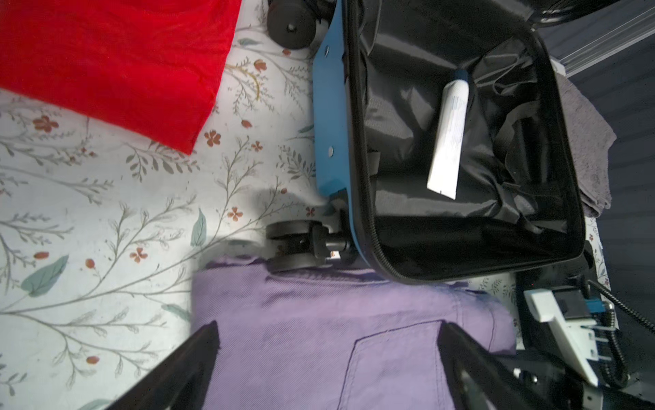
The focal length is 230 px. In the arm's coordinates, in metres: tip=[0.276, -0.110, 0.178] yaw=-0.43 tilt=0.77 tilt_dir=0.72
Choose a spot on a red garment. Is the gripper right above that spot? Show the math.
Red garment: at (126, 62)
Spot straight below the gripper: (272, 295)
Offset right in the image ≈ -0.140 m
Offset up in the image ≈ 0.194 m
Image right, in the arm's axes = (cos(yaw), sin(yaw)) = (cos(-0.43), sin(-0.43)) = (0.909, -0.417)
Image up, in the arm's axes = (-sin(yaw), cos(yaw)) = (0.417, 0.909)
Move = offset right × image right + offset up × image up = -0.140 × (0.909, -0.417) + 0.194 × (0.417, 0.909) = (-0.046, 0.235) m
Goal = tip + move = (0.276, -0.110) + (-0.046, 0.235) = (0.230, 0.125) m
Distance to move = √((-0.046)² + 0.235²) = 0.239 m
Lined up (within 0.02 m)? 0.239 ≥ 0.02, so no
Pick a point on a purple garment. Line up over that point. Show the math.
Purple garment: at (328, 338)
Spot straight below the gripper: (272, 295)
Offset right in the image ≈ 0.056 m
Offset up in the image ≈ -0.039 m
Image right, in the arm's axes = (cos(yaw), sin(yaw)) = (cos(-0.43), sin(-0.43)) = (0.909, -0.417)
Image up, in the arm's axes = (-sin(yaw), cos(yaw)) = (0.417, 0.909)
Move = offset right × image right + offset up × image up = 0.056 × (0.909, -0.417) + (-0.039) × (0.417, 0.909) = (0.035, -0.059) m
Goal = tip + move = (0.276, -0.110) + (0.035, -0.059) = (0.311, -0.169) m
Distance to move = √(0.035² + (-0.059)²) = 0.069 m
Lined up to begin with (within 0.02 m)? 0.069 ≥ 0.02, so no
